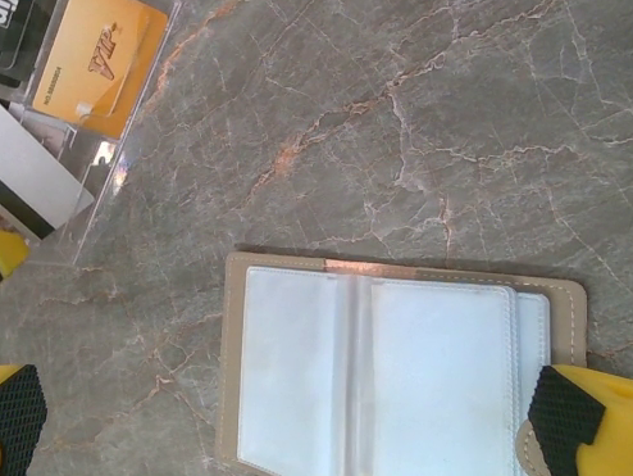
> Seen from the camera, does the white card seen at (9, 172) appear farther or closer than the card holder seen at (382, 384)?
farther
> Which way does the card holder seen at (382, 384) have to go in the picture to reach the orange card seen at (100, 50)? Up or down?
up
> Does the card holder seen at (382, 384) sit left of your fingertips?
nope
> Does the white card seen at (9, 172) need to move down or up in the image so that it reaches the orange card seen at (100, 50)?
up
